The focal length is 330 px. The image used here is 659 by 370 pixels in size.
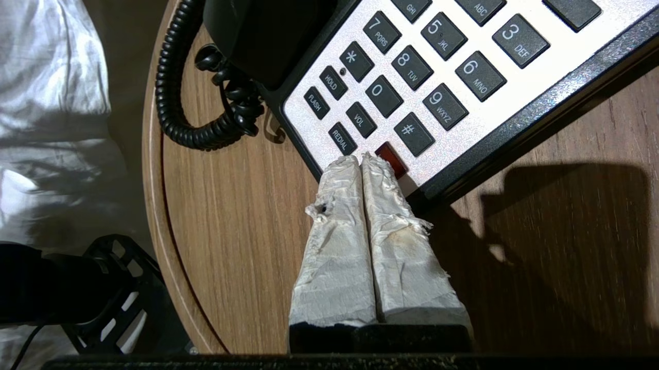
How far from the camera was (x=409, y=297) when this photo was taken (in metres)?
0.074

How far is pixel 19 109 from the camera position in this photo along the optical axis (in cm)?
36.3

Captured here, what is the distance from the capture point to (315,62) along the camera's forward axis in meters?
0.152

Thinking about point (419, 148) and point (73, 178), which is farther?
point (73, 178)

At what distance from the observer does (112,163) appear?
1.529 feet

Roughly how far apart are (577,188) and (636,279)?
0.039m

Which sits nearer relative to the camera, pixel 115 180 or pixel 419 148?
pixel 419 148

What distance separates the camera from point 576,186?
0.438 feet

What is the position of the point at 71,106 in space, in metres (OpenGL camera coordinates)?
(-0.300, 0.095, -0.381)

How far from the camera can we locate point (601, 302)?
131 millimetres

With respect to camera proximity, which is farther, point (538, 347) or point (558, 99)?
point (538, 347)

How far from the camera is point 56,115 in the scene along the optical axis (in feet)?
1.248

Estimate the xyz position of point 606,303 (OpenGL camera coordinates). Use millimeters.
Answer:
(110, -46, -130)

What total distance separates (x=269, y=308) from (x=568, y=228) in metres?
0.173

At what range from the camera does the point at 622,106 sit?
0.411ft

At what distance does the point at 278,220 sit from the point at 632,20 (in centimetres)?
18.1

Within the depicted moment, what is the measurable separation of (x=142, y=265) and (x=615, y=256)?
0.529m

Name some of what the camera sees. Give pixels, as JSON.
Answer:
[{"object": "red key", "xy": [393, 159]}]
